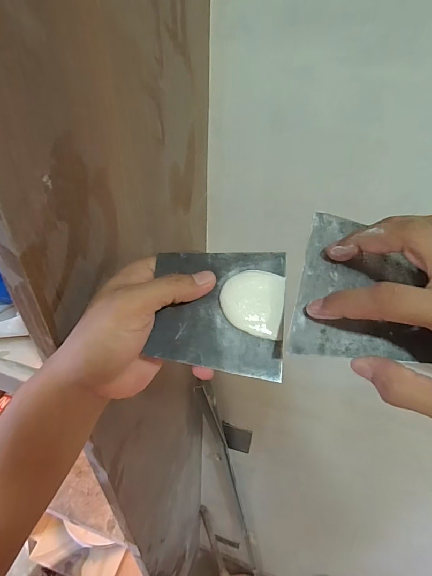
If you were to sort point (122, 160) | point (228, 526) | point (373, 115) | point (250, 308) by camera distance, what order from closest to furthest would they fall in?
point (250, 308)
point (122, 160)
point (373, 115)
point (228, 526)

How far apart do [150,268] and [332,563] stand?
58.48 inches

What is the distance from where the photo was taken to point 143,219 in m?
0.351

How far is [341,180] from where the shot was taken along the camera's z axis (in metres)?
0.446

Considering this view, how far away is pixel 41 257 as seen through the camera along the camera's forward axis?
22.8 centimetres

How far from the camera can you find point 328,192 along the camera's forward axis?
46.0 cm

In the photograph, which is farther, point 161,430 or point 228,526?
point 228,526

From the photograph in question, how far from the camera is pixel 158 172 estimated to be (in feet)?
1.182

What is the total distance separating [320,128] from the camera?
1.404 feet

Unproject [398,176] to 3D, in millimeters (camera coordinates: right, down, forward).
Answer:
(211, -128, 418)

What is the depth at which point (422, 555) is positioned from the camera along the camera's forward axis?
1.068 m

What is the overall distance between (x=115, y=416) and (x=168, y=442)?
0.283m

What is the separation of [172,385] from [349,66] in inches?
19.01

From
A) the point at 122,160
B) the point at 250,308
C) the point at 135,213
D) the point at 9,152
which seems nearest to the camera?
the point at 9,152

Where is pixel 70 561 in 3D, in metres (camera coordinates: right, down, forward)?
(-0.410, 0.768, 0.955)

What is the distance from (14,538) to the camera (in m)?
0.286

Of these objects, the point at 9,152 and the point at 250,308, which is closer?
the point at 9,152

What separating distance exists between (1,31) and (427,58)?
14.59 inches

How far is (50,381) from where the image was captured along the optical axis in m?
0.239

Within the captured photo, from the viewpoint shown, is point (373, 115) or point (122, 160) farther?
point (373, 115)

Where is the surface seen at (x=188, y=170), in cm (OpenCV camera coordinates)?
(-3.3, -13.9, 43.1)

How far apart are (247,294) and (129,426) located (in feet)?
0.921

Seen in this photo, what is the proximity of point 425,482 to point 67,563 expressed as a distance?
104.3 cm
